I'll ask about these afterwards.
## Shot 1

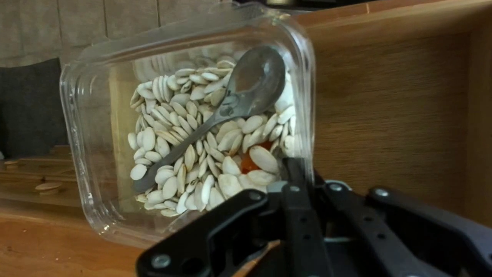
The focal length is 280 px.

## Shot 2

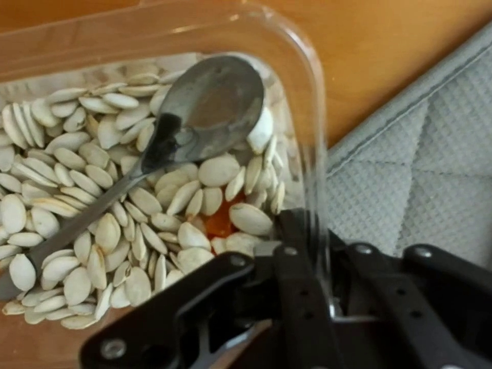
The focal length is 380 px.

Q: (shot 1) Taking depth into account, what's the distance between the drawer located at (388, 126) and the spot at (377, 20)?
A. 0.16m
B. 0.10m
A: A.
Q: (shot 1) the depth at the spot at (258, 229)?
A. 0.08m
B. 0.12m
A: B.
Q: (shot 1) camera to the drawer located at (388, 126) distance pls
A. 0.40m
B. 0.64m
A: A.
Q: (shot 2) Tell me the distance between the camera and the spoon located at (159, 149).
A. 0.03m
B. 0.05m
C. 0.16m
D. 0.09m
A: C.
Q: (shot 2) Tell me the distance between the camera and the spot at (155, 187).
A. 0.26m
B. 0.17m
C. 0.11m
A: B.
